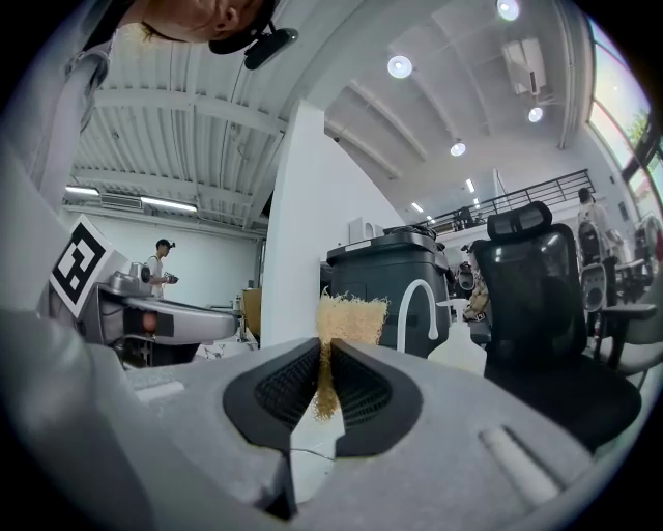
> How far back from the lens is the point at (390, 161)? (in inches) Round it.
189 in
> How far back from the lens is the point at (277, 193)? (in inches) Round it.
32 in
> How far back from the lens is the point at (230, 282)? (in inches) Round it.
128 in
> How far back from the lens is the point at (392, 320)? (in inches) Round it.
22 in
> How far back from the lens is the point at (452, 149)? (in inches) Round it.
139 in
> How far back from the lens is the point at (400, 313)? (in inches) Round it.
12 in
